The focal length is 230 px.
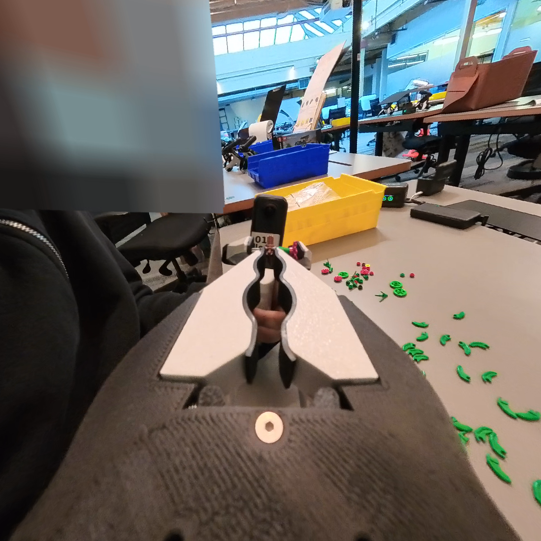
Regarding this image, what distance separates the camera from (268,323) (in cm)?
24.6

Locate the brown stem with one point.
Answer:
(269, 247)

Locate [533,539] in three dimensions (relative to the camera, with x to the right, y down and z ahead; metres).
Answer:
(0.180, 0.184, 0.155)

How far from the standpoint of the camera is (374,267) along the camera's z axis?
0.444m

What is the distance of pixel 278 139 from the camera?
3.975 feet

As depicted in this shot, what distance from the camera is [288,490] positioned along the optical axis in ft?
0.136

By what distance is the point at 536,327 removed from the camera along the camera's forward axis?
0.282 m

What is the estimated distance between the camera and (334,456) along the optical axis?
0.046 m

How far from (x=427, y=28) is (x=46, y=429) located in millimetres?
8034

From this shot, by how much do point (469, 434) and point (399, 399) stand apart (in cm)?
24.1

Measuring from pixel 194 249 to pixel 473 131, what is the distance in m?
2.302

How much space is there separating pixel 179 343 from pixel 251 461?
41mm

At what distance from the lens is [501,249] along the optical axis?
42.2 centimetres

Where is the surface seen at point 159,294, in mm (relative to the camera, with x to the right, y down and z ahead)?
(-176, 39, 362)

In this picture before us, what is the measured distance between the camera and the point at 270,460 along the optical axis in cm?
4.5

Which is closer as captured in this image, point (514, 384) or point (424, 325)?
point (514, 384)

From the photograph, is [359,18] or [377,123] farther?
[377,123]

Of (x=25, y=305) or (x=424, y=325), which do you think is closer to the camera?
(x=25, y=305)
